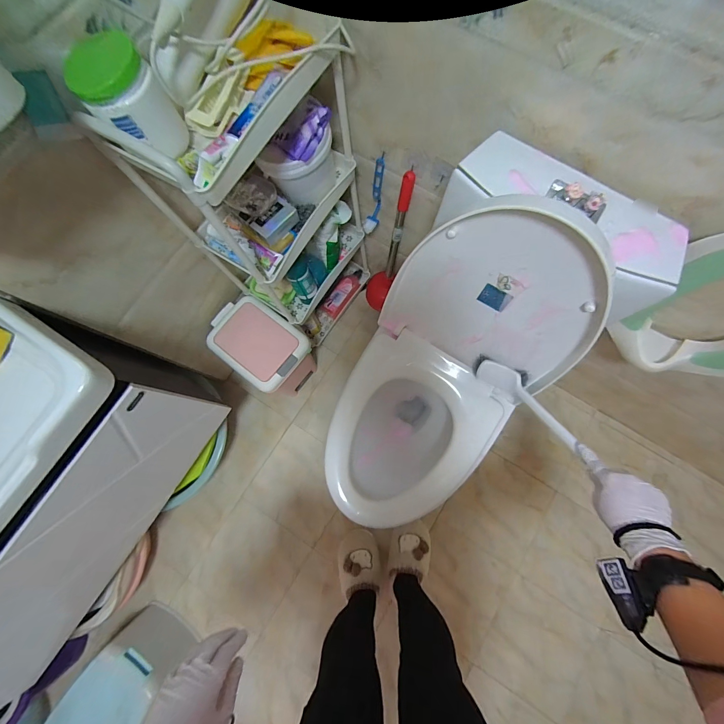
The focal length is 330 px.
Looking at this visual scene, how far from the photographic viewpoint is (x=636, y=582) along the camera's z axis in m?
0.401

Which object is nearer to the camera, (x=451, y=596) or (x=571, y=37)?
(x=571, y=37)

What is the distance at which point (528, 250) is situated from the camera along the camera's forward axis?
523mm

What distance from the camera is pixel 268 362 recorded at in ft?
2.988

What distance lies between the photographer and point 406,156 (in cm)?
70.5

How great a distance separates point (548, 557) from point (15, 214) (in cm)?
153.3

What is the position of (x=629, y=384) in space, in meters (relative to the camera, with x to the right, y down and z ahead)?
(0.766, 0.063, 0.954)

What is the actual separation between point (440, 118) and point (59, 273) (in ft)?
2.321

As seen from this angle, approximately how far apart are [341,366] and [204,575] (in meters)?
0.833

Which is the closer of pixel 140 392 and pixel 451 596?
pixel 140 392

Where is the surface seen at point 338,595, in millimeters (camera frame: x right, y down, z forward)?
(-73, 745, 1061)

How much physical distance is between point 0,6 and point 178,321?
1.968 ft

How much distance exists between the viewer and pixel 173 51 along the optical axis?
0.448 m

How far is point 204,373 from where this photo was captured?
1112 millimetres

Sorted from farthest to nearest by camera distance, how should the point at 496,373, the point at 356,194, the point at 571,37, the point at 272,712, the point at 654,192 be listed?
the point at 272,712, the point at 356,194, the point at 496,373, the point at 654,192, the point at 571,37

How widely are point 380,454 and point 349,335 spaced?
50.8 centimetres

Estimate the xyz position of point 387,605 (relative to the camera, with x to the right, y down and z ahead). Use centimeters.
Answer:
(8.0, 76.0, 104.1)

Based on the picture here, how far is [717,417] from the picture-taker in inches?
35.30

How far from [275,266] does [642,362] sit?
787 millimetres

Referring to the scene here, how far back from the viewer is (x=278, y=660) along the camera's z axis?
102.7 centimetres

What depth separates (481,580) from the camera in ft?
3.597

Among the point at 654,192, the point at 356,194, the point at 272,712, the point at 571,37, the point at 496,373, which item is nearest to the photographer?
the point at 571,37

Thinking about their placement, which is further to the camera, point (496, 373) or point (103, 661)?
point (103, 661)
